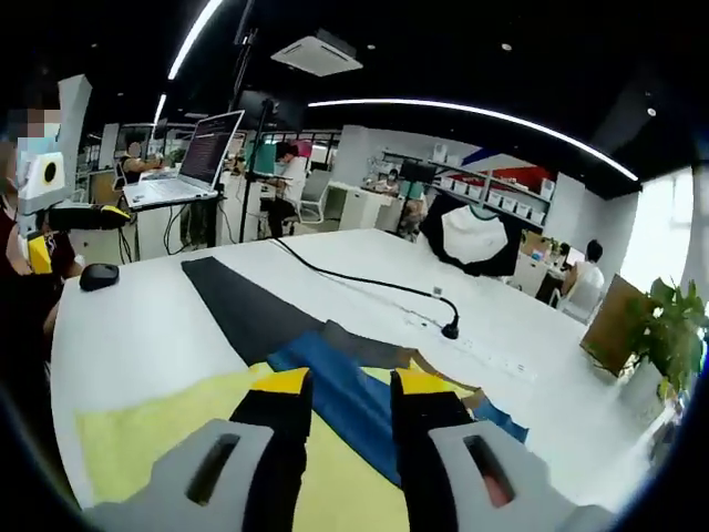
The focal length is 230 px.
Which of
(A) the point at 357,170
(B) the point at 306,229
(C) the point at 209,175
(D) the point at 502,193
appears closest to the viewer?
(C) the point at 209,175

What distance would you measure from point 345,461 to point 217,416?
129 millimetres

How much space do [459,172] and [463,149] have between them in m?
0.621

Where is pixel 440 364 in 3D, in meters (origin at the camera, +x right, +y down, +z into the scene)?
(0.135, 0.152, 0.318)

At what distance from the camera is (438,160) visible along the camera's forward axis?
465.6cm

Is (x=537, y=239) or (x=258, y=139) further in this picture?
(x=537, y=239)

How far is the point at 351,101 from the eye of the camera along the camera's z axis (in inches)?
151.97

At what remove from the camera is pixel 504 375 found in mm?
305

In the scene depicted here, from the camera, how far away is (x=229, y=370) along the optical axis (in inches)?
8.80

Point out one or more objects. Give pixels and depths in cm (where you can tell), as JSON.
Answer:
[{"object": "blue sleeve", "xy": [332, 388], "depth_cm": 23.4}, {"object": "mouse", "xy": [98, 276]}, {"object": "laptop", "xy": [205, 155], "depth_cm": 55.9}, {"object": "yellow cloth", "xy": [155, 438]}, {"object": "grey template", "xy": [238, 310], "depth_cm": 32.6}, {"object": "black-and-white shirt", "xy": [474, 238], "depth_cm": 91.3}]

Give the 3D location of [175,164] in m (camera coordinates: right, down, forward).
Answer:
(-2.178, -1.243, 2.066)

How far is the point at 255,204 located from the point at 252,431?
222.9cm

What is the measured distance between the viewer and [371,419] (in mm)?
204

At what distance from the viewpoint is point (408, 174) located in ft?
11.849

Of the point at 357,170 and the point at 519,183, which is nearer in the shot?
the point at 519,183

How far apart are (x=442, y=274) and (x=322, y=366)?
22.49 inches

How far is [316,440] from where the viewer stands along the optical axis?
6.85 inches

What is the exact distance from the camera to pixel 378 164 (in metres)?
5.735
